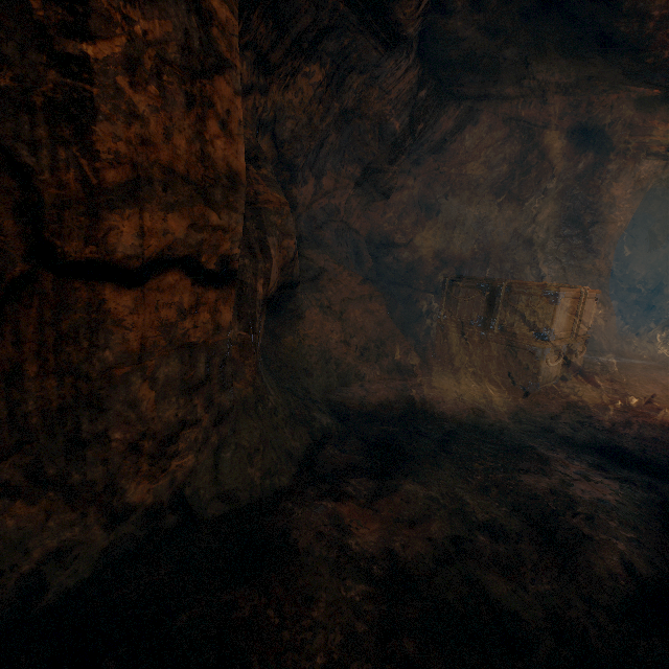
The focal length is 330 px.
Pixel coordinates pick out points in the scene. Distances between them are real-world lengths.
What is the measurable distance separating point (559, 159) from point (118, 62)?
32.5ft

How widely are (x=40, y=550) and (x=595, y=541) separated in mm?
3284

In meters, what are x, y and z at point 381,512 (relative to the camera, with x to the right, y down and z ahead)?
(0.34, 1.30, 2.44)

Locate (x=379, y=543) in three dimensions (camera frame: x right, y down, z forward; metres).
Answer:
(0.29, 1.35, 2.17)

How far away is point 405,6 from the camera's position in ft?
12.0

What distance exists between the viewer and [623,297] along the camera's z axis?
57.4 ft

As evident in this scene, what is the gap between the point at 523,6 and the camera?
164 inches

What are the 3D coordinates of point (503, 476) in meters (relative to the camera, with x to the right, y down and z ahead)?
(1.50, 1.26, 2.98)

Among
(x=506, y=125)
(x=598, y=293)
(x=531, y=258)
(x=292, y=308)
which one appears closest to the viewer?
(x=292, y=308)

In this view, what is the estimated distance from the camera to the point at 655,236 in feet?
42.5

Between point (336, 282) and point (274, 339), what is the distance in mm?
1893

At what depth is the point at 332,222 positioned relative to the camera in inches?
276

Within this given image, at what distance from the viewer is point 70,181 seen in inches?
54.6

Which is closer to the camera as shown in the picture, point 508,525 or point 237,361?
point 508,525

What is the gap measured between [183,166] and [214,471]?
190cm

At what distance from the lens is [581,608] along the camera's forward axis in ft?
6.15

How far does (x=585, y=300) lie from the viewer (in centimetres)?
580

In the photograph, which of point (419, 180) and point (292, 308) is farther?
point (419, 180)

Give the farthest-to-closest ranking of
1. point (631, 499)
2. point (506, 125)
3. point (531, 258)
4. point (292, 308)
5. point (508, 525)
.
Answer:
1. point (531, 258)
2. point (506, 125)
3. point (292, 308)
4. point (631, 499)
5. point (508, 525)

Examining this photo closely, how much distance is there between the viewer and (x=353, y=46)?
162 inches

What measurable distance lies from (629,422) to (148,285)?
5490mm

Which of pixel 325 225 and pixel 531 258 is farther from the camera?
pixel 531 258

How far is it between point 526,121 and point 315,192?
5.15 metres
